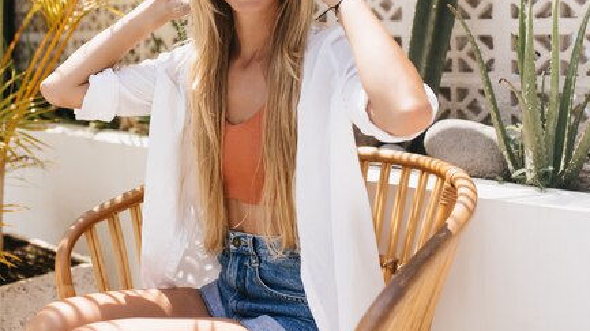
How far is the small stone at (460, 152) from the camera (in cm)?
233.8
